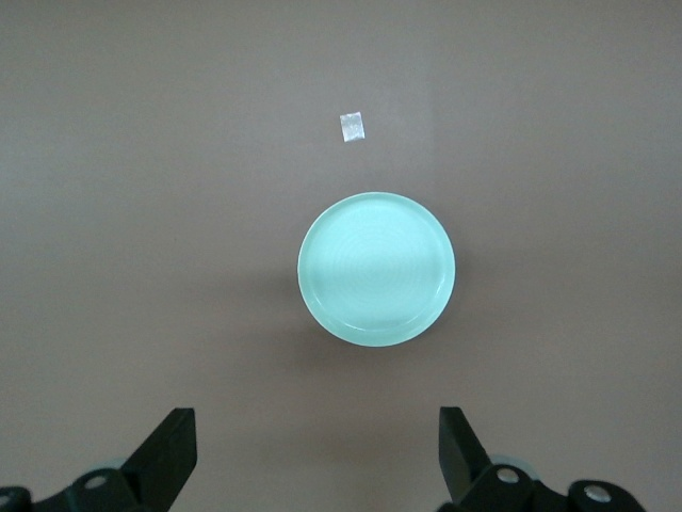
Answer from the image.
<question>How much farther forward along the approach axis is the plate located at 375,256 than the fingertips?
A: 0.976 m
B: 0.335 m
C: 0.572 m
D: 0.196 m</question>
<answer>B: 0.335 m</answer>
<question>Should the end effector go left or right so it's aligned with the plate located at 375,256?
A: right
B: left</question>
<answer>A: right</answer>
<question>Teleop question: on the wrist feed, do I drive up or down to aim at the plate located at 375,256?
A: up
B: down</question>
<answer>A: up</answer>
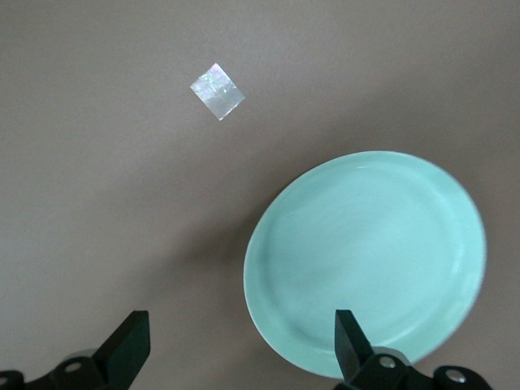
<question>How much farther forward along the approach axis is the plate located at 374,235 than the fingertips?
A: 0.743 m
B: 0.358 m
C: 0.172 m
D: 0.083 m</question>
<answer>D: 0.083 m</answer>
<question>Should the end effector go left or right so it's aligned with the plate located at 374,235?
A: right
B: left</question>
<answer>A: right</answer>
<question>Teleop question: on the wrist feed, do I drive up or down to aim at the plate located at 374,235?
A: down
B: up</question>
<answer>B: up</answer>
